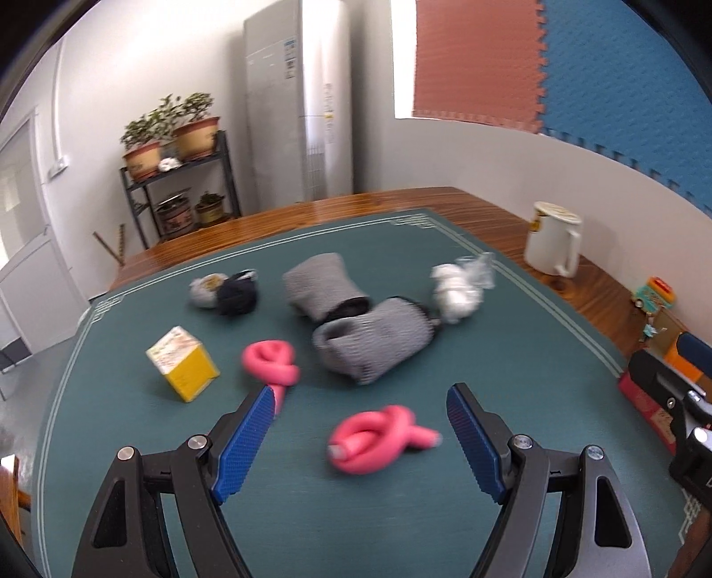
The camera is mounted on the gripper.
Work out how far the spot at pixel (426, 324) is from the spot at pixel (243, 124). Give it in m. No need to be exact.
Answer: 1.66 m.
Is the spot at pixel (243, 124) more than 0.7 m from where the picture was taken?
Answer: Yes.
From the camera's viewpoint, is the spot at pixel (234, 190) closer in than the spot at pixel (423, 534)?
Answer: No.
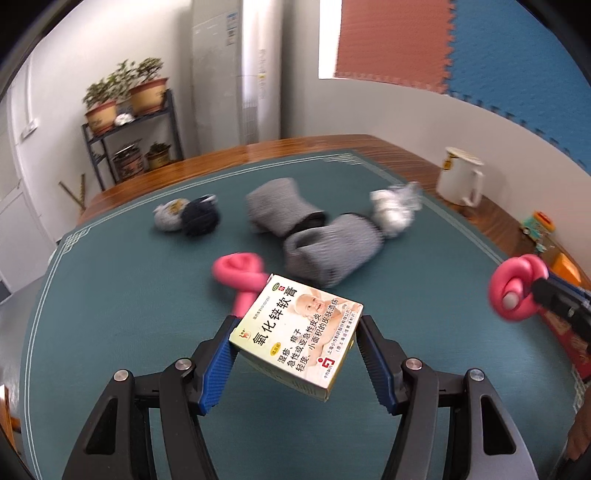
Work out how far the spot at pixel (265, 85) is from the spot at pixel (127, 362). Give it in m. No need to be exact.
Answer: 1.34 m.
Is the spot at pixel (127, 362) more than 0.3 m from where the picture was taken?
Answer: No.
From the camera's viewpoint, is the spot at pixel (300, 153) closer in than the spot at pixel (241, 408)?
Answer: No.
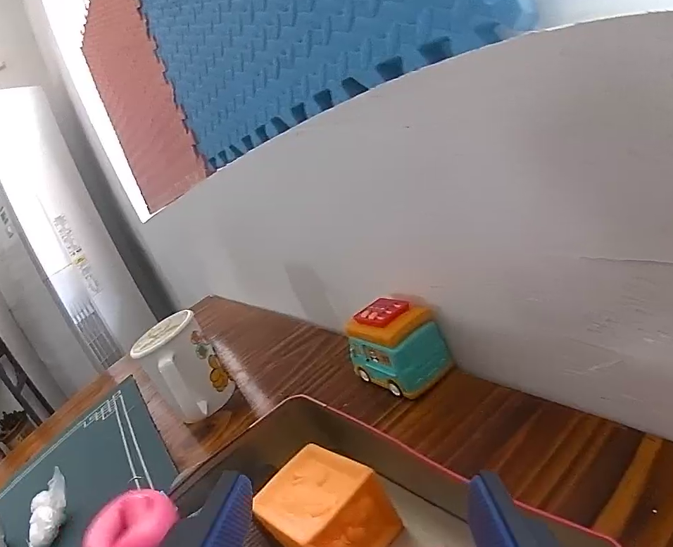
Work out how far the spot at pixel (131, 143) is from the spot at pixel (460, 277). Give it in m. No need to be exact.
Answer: 0.95 m.
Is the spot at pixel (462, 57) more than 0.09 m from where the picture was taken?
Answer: Yes.
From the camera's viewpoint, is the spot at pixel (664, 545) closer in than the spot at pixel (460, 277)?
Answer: Yes.
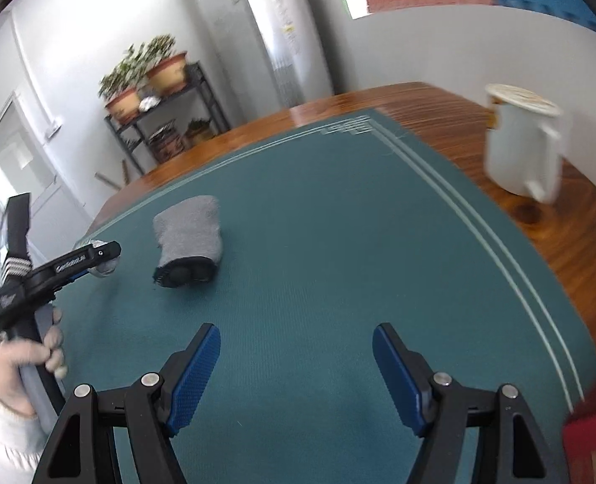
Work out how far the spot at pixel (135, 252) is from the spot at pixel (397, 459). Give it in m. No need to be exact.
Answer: 0.38 m.
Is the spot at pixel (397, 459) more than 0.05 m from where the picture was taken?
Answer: Yes.
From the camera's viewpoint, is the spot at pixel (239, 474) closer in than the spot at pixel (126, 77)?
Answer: Yes.
